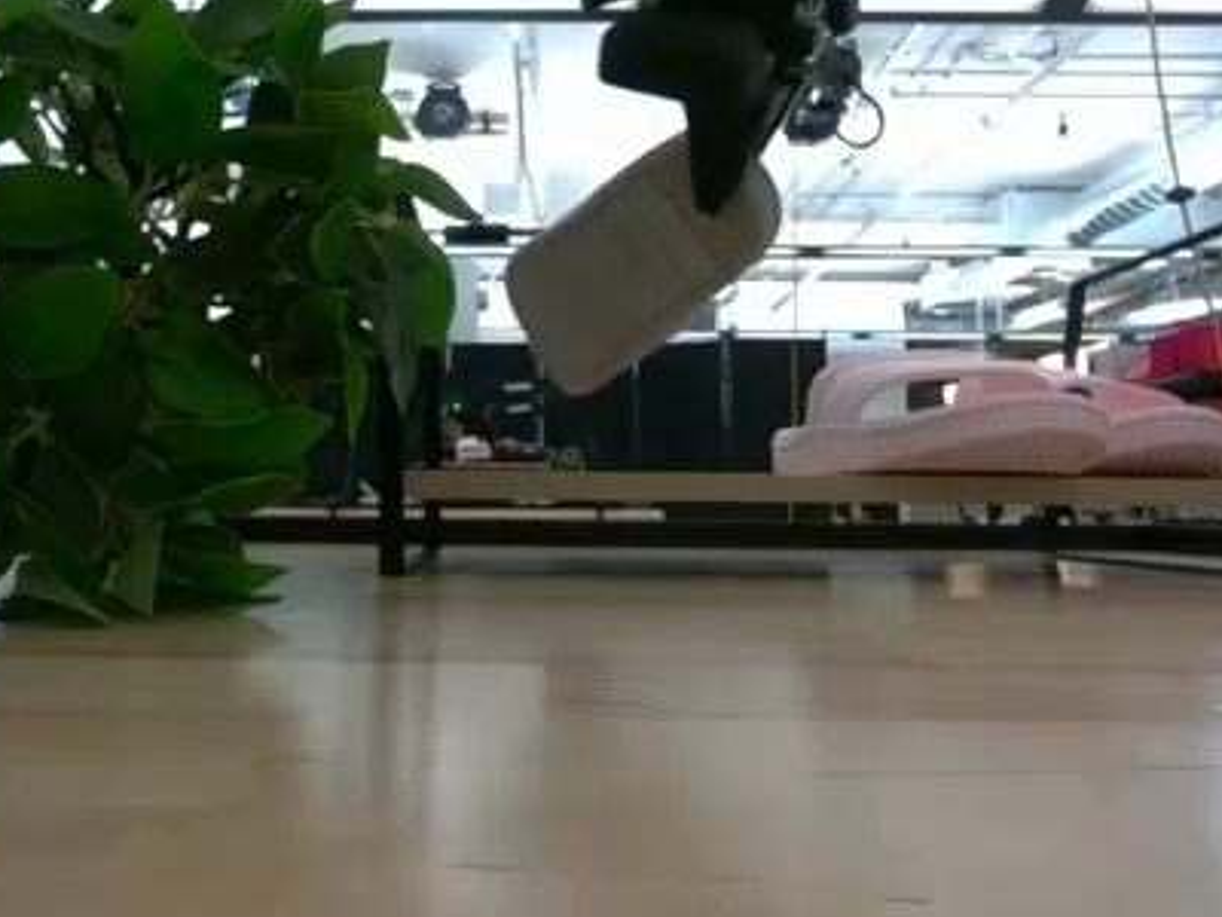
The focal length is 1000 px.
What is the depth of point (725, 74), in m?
0.375
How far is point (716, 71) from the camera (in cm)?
37.6
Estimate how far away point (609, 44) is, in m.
0.392
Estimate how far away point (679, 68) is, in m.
0.382
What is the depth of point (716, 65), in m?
0.375
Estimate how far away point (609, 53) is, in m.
0.393
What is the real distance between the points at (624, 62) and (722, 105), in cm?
4.3
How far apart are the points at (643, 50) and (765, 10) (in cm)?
7.4
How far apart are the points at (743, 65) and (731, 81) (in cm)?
0.7
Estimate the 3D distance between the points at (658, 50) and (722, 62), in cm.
2.6
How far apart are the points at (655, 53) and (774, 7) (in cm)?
7.4
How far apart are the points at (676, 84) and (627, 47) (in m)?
0.024
